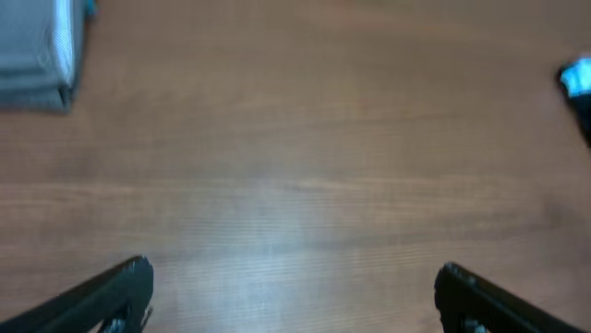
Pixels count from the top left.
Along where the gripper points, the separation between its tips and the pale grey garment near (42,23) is 24.0 cm.
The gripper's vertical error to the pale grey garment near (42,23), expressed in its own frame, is 7.0 cm up.
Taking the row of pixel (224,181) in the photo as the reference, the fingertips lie below it.
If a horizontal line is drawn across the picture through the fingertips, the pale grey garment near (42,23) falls above it.
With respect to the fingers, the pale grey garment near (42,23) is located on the left.
